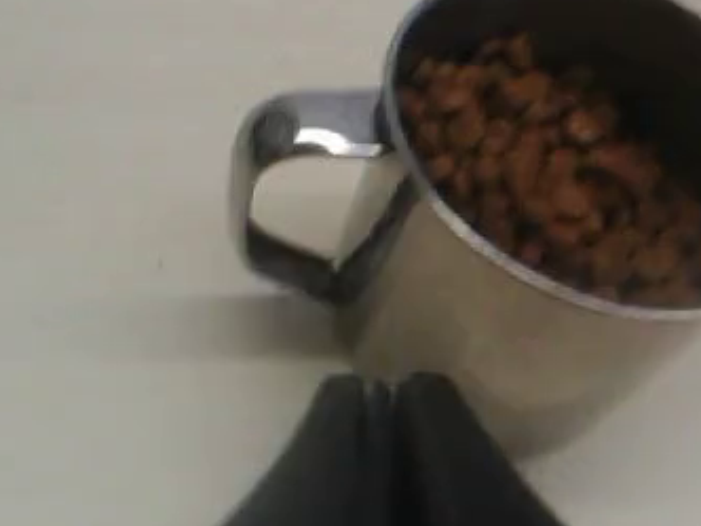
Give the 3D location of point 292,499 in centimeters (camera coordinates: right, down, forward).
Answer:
(-0.5, 1.9, 8.7)

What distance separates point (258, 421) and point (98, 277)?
48 mm

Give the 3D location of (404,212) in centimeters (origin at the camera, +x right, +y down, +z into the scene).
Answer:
(0.9, -0.9, 18.0)

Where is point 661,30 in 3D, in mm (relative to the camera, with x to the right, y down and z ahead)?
(66, -49, 215)

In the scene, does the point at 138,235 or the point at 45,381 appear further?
the point at 138,235

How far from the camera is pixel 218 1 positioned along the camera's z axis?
0.934 ft

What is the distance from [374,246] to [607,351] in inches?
1.90

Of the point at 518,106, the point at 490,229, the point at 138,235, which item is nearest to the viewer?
the point at 490,229

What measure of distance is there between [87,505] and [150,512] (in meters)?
0.012

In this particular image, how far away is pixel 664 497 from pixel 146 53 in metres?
0.166

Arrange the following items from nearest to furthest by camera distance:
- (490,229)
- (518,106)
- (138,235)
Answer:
(490,229) → (518,106) → (138,235)

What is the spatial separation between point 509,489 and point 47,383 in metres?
0.147

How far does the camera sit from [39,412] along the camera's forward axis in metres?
0.215

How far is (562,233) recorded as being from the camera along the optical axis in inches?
7.41

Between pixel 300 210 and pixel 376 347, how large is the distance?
0.049 m

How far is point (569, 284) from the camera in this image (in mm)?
191

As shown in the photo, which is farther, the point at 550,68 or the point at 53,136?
the point at 53,136

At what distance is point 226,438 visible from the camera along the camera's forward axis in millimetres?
218

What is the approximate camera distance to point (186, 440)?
0.217m

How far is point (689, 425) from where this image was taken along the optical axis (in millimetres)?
241

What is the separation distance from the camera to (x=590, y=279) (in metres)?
0.193

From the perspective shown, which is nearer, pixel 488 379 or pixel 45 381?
pixel 488 379

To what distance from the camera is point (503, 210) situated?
19.2 centimetres
